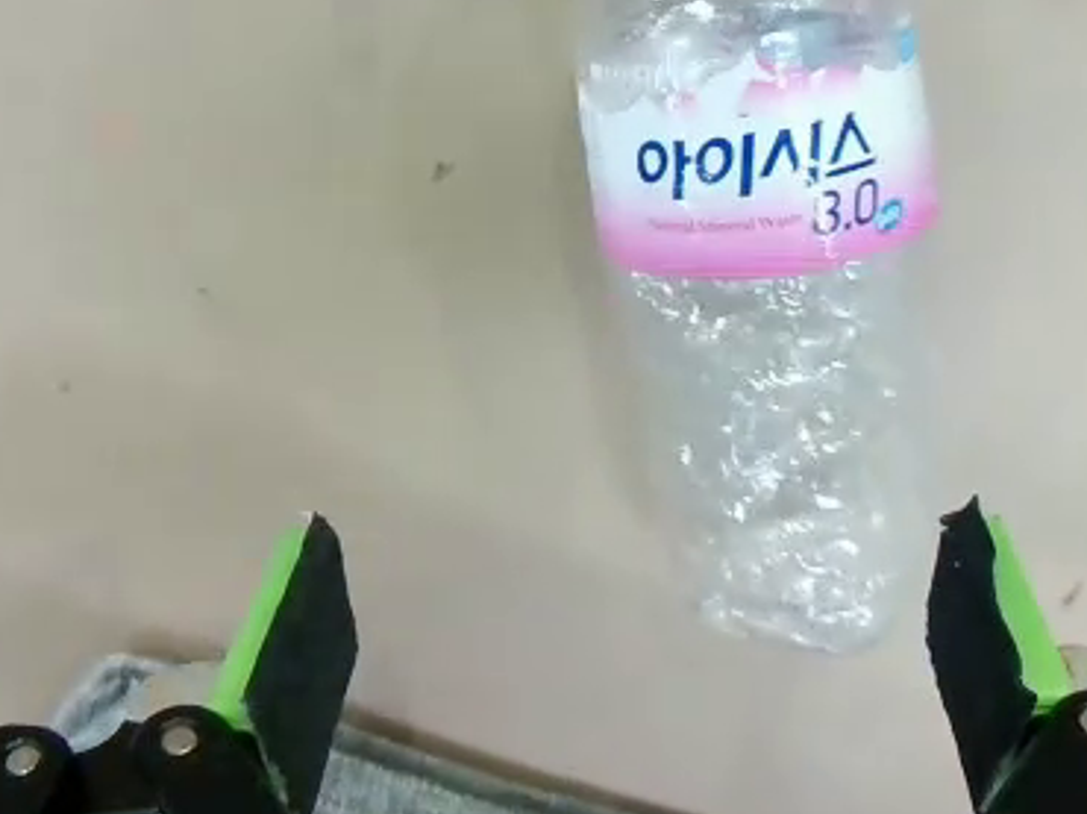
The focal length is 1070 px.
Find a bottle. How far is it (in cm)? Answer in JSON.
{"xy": [753, 107], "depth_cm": 15.0}
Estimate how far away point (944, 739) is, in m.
0.259
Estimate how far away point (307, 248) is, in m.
0.208
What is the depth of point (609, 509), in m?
0.229
